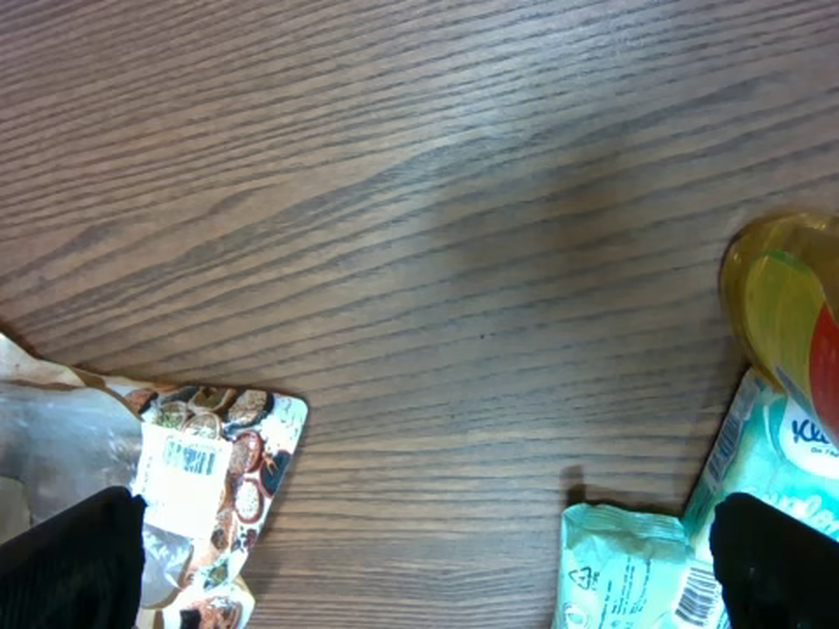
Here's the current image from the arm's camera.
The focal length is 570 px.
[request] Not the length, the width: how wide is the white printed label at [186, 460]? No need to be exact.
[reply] 4 centimetres
